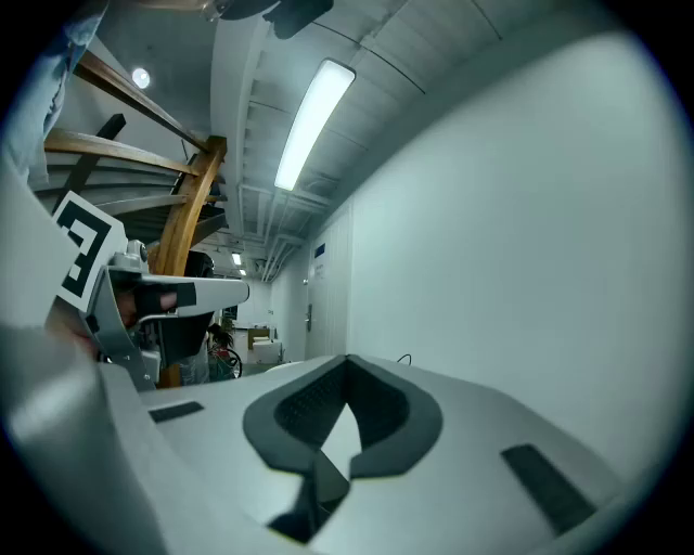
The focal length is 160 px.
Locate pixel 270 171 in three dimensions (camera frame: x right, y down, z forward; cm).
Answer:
(-82.4, -109.1, 146.2)

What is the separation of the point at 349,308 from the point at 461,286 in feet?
2.54

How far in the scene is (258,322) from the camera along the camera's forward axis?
162.31 inches

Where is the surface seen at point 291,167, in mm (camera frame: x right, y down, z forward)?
(-462, -865, 1136)

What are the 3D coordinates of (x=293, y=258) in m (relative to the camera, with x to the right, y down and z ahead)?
(-0.986, -0.298, 2.813)

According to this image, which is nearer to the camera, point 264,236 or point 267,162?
point 267,162

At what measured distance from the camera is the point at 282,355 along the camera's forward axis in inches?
114.79

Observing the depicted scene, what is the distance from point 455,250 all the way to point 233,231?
2.86 metres

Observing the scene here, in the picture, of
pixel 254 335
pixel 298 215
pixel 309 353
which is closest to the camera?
pixel 309 353

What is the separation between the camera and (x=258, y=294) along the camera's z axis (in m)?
4.23

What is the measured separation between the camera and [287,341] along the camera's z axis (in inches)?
102.11

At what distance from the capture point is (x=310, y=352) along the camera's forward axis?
167.1 cm

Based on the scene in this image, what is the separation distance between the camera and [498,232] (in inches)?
17.80

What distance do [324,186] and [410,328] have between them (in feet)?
5.54

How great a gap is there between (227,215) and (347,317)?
6.812ft

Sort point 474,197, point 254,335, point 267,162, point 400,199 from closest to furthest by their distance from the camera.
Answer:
point 474,197 < point 400,199 < point 267,162 < point 254,335

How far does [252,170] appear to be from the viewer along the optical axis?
1.41m

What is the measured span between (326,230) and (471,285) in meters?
1.46

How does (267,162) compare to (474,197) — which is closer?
(474,197)

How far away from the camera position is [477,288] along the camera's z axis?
19.85 inches

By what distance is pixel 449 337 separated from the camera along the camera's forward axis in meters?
0.57

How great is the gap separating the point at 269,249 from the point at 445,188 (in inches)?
121.49

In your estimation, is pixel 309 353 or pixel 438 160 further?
pixel 309 353
